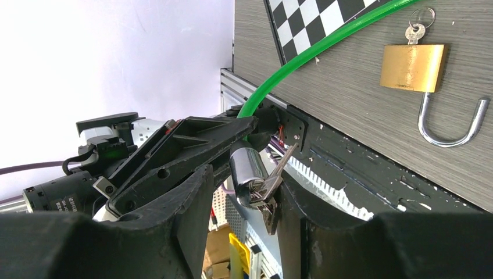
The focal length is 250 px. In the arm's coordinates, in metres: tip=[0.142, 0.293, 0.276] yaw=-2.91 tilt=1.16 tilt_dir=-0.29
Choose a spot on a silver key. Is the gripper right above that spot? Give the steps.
Silver key: at (415, 34)
Going straight down, the gripper lands at: (469, 113)
Gap right in the picture ~ -0.071 m
Gap up in the picture ~ 0.075 m
Picture right, in the arm's axes = (cos(yaw), sin(yaw)) = (cos(-2.91), sin(-2.91)) = (-0.973, -0.230)
Picture up, in the arm's axes = (-sin(yaw), cos(yaw)) = (0.230, -0.973)
Move = gap right * picture right + gap up * picture up = -0.071 * (-0.973, -0.230) + 0.075 * (0.230, -0.973) = (0.086, -0.057) m
Target = tip + move = (0.142, 0.293) + (0.086, -0.057) = (0.228, 0.236) m
Length of the move = sqrt(0.086**2 + (-0.057)**2) = 0.103 m
Lined up (within 0.02 m)? 0.103 >= 0.02, so no
